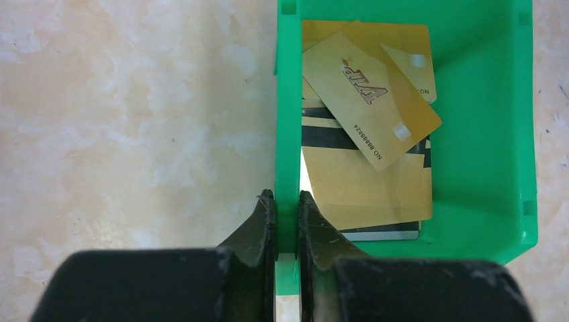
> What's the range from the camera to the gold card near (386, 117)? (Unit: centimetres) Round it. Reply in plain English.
The gold card near (386, 117) is at a depth of 18 cm.
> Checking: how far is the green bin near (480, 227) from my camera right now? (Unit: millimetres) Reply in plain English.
The range from the camera to the green bin near (480, 227) is 162 mm.
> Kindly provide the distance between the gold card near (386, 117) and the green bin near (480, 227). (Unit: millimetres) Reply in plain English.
The distance from the gold card near (386, 117) to the green bin near (480, 227) is 82 mm.
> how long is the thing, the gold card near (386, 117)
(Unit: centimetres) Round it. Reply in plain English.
From one end to the other, the gold card near (386, 117) is roughly 8 cm.
